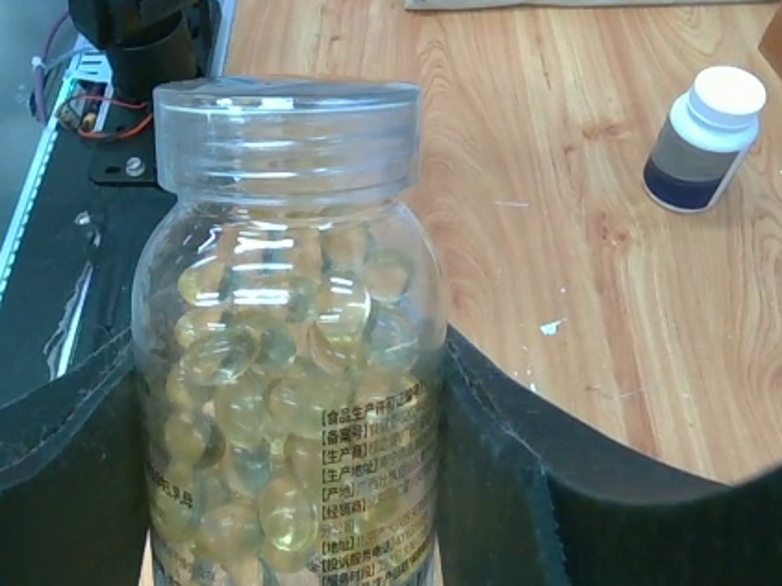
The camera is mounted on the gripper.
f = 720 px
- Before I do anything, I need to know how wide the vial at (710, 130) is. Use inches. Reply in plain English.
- The true width of the vial at (710, 130) is 1.9 in.
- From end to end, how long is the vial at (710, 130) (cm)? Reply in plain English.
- Along its longest axis, the vial at (710, 130) measures 9.3 cm.
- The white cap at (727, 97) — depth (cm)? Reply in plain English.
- The white cap at (727, 97) is at a depth of 40.6 cm.
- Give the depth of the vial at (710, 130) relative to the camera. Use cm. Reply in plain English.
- From the viewpoint of this photo, the vial at (710, 130) is 41.6 cm away.
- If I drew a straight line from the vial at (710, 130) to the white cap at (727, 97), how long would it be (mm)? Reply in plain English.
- A string stretched from the vial at (710, 130) to the white cap at (727, 97) would measure 21 mm.
